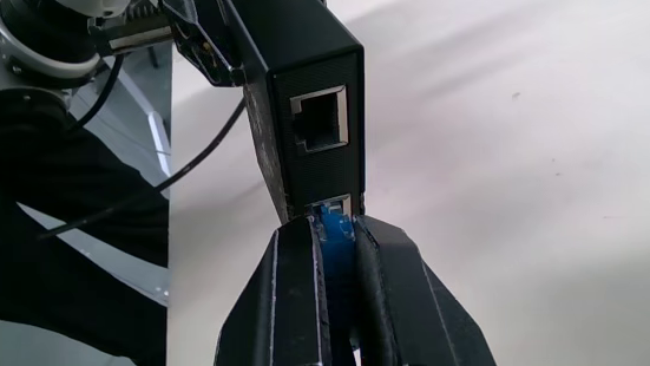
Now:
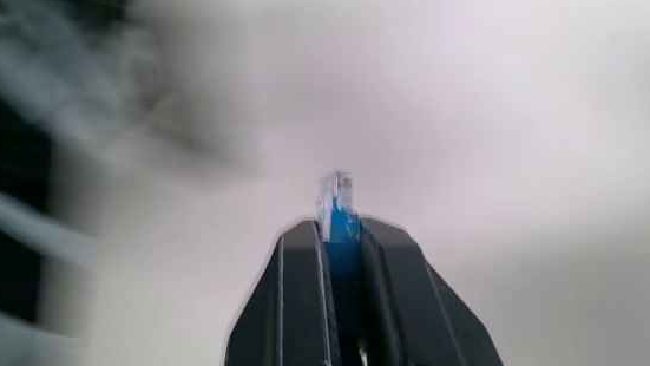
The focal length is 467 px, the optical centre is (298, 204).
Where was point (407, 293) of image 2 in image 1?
on the gripper
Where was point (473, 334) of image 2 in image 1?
on the gripper
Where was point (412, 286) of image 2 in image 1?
on the gripper
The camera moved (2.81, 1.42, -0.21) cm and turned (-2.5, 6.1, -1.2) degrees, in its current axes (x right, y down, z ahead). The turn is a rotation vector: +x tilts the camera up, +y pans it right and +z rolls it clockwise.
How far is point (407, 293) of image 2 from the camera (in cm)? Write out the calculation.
In image 1: it moves with the camera, so can't triangulate
Estimated depth ≈ 6.7 cm
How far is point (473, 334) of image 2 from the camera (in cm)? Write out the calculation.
In image 1: it moves with the camera, so can't triangulate
Estimated depth ≈ 6.4 cm
